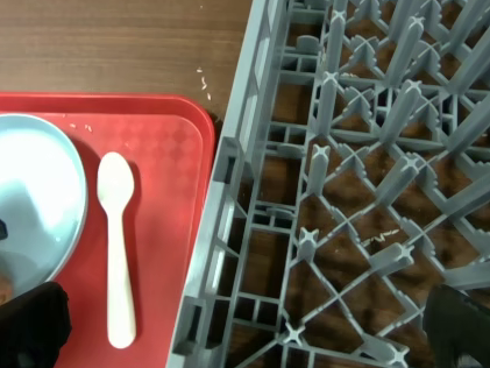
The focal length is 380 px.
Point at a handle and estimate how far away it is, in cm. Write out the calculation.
Position in the image: (121, 310)
Endpoints: (121, 214), (121, 348)
Apparent size = 348 - 214 = 134 px
Real size: about 10.6 cm
Distance from the camera = focal length * real size / apparent size = 380 * 10.6 / 134 = 30.1 cm
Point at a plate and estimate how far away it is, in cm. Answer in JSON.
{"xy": [9, 157], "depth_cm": 36.1}
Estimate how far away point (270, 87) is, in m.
0.322
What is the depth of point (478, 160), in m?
0.298
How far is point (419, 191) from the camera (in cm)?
30.1
